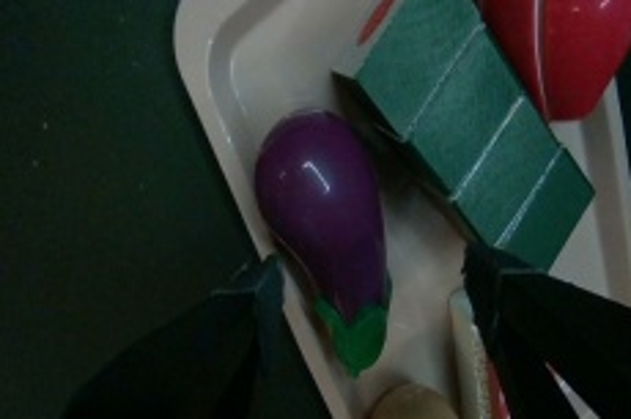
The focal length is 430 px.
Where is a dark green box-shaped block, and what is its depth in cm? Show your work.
Pixel: (467, 116)
Opposite edges: (393, 20), (573, 226)
Apparent size = √((573 - 393)² + (226 - 20)²) = 274 px
Real size ≈ 8.5 cm
Depth = focal length × real size / apparent size = 430 × 8.5 / 274 = 13.3 cm
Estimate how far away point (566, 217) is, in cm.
15.4
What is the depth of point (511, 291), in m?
0.11
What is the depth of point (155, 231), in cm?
16.2
